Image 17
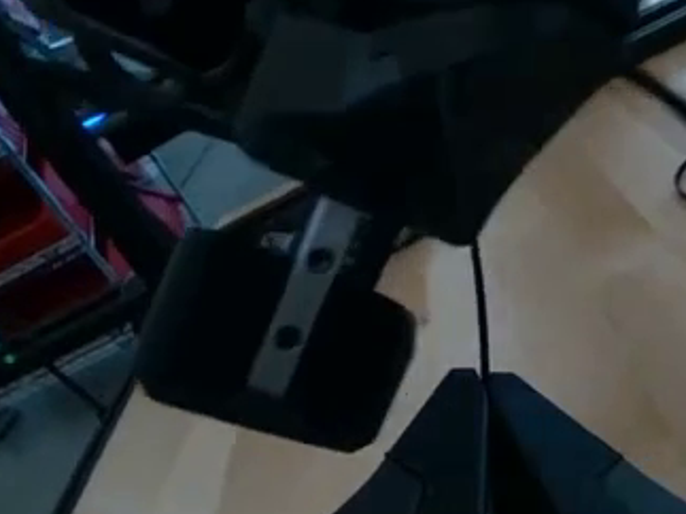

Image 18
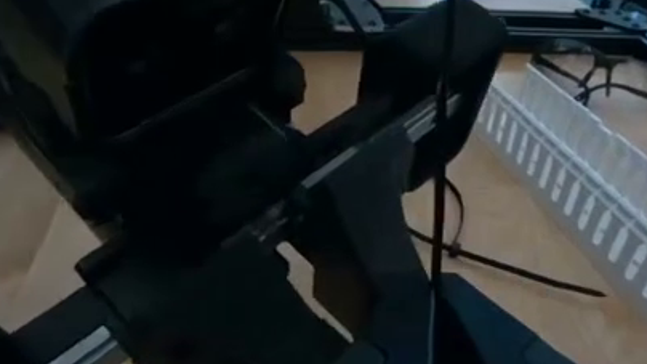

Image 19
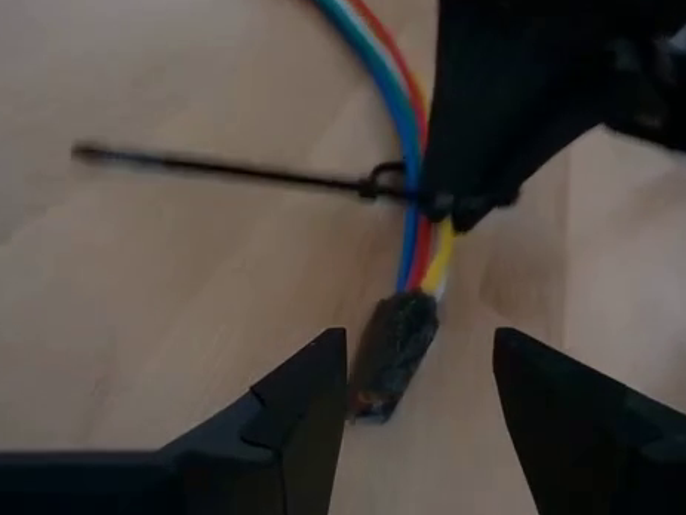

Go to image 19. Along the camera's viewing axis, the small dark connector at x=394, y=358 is 0.133 m out.
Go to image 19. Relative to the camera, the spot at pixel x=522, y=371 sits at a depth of 0.086 m.
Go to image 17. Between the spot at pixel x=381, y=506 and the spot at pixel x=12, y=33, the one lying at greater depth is the spot at pixel x=12, y=33.
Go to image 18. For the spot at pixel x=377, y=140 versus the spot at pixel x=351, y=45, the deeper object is the spot at pixel x=351, y=45.
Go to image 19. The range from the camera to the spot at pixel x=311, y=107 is 0.202 m.
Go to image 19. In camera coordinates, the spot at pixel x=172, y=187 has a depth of 0.151 m.
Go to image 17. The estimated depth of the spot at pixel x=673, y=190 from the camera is 0.370 m.
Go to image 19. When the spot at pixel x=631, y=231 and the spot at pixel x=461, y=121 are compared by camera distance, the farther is the spot at pixel x=631, y=231.
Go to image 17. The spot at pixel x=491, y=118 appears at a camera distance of 0.125 m.
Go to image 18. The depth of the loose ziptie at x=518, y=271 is 0.287 m.
